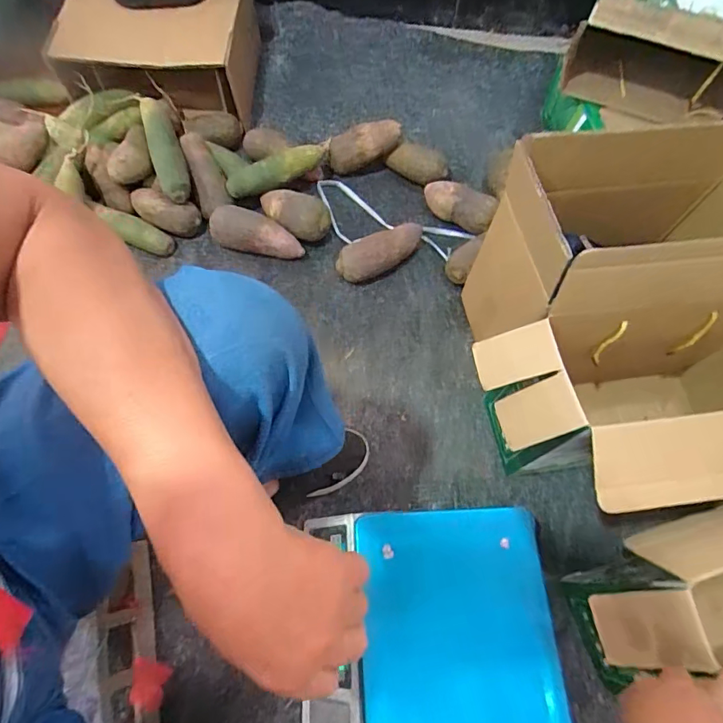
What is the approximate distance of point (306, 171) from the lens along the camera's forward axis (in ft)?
3.034

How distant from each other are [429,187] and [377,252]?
0.705ft

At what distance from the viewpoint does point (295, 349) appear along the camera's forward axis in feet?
1.013

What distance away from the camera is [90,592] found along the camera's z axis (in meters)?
0.373

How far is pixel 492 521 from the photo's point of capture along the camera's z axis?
1.905 feet

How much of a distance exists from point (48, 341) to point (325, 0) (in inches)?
47.46

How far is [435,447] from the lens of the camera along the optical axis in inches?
28.05

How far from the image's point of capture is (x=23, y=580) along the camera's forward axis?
0.340m

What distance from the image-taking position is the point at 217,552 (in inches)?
8.20

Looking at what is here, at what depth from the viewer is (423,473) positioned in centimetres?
70.2

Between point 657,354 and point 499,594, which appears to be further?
point 657,354

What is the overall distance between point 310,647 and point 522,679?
0.412 m

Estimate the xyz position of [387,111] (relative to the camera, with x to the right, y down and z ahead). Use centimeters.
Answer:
(6.0, -58.0, 105.8)

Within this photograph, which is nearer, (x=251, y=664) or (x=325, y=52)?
(x=251, y=664)

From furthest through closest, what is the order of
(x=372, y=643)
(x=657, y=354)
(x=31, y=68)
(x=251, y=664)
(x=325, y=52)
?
(x=325, y=52)
(x=31, y=68)
(x=657, y=354)
(x=372, y=643)
(x=251, y=664)

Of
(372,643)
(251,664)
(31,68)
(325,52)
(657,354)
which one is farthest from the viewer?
(325,52)

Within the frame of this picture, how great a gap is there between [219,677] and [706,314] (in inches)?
30.50

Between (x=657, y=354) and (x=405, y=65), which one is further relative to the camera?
(x=405, y=65)

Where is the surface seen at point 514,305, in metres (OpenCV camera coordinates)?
(0.246, -0.090, 0.732)

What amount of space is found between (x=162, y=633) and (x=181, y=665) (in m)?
0.047

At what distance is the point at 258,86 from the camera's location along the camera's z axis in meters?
1.102

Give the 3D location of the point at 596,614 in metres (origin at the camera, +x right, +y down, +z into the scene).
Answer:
(0.231, 0.248, 0.448)

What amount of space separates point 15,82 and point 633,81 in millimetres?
1233
